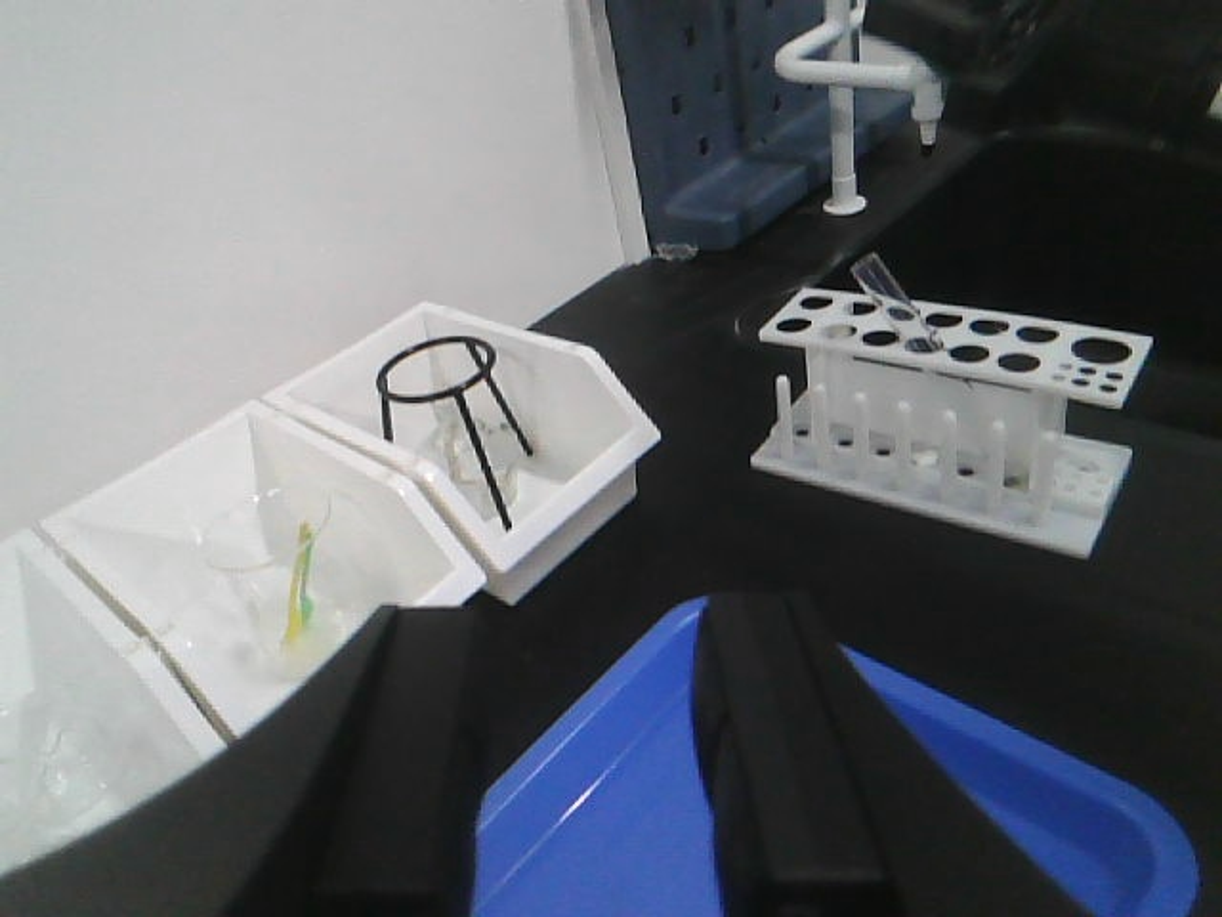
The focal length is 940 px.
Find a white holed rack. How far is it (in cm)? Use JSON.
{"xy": [948, 434], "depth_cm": 57.6}
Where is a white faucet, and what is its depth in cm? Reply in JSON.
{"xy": [837, 33], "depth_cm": 89.5}
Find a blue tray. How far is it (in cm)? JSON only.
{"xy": [596, 826], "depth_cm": 46.7}
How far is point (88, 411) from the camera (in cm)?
65.4
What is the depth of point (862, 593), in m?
0.561
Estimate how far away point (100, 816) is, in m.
0.515
